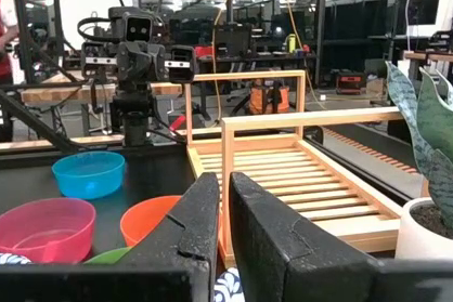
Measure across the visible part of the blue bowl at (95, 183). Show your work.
True size ≈ 10.3 cm
Opposite edges: (58, 182), (124, 168)
Size in the image = √((124 − 58)² + (182 − 168)²) = 67 px
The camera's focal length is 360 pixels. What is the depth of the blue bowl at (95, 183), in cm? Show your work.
Depth = focal length × true size ÷ size in the image = 360 × 10.3 ÷ 67 = 55.3 cm
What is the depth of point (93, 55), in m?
0.552
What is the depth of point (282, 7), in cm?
471.2
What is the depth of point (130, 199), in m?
0.550
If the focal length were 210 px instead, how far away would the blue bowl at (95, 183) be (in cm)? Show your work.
Depth = focal length × true size ÷ size in the image = 210 × 10.3 ÷ 67 = 32.3 cm
